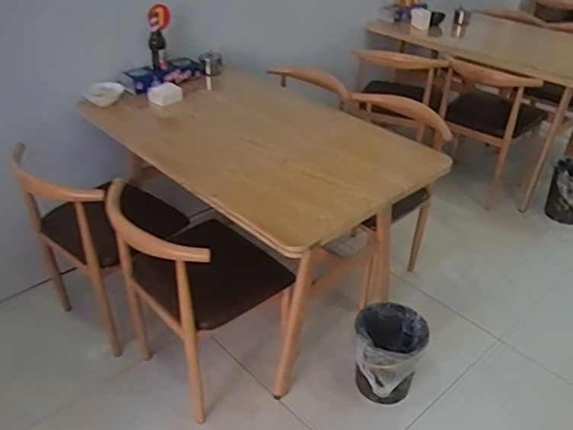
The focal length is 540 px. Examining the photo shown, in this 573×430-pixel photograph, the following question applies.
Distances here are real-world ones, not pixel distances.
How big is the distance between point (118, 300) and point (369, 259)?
0.83 metres

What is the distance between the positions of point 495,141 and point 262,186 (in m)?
1.54

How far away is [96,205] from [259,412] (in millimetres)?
789

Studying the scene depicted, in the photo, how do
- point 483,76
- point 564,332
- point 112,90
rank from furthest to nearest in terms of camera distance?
point 483,76 > point 564,332 > point 112,90

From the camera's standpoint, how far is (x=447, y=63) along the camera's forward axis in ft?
7.87

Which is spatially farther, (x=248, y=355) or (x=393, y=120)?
(x=393, y=120)

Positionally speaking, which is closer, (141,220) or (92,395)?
(141,220)

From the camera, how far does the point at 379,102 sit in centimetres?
206.3

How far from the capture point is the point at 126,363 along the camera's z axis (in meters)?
1.76

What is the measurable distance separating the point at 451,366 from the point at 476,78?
119.6cm

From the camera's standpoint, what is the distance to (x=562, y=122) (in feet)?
7.82

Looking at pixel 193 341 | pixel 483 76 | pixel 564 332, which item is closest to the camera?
pixel 193 341

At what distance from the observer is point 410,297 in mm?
2002

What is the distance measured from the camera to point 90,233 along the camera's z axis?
4.964 ft

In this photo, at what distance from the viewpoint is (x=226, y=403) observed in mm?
1659

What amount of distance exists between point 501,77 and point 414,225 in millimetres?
776

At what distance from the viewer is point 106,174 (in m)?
1.78

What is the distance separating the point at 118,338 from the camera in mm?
1765

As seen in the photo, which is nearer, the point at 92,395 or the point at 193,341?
the point at 193,341

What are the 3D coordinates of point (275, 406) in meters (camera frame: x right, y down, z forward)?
(-0.035, 0.589, 1.667)

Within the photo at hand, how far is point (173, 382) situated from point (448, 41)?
2092mm

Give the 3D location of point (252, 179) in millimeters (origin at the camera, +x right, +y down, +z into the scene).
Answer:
(-98, -101, 1544)

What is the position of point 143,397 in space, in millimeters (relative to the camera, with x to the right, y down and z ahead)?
(-440, 561, 1668)
